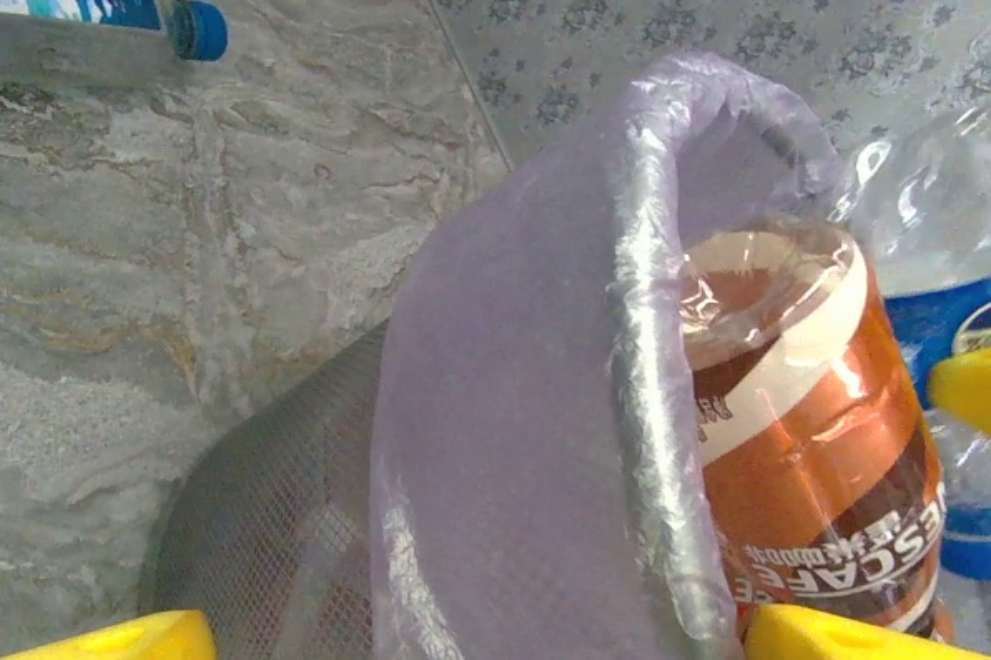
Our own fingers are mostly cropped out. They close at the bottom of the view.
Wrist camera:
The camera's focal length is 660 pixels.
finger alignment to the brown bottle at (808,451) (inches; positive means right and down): [+3, +0]
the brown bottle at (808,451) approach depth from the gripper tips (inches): 2
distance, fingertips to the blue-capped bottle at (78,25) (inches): 14
